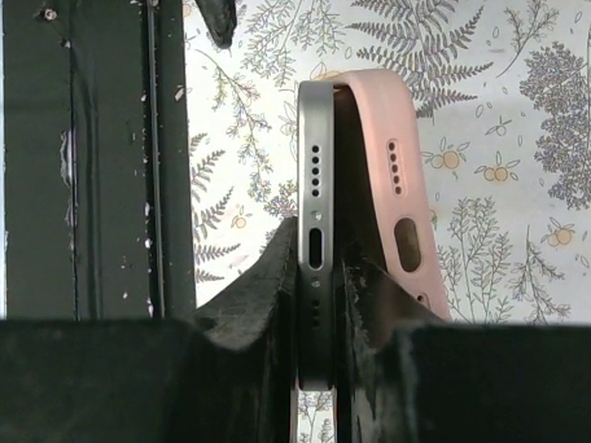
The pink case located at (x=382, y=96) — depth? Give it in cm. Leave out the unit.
10.5
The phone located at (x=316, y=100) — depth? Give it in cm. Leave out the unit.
10.7
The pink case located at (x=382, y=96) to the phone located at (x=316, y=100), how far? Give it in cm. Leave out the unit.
1.4
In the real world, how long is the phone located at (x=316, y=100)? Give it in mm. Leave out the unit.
65
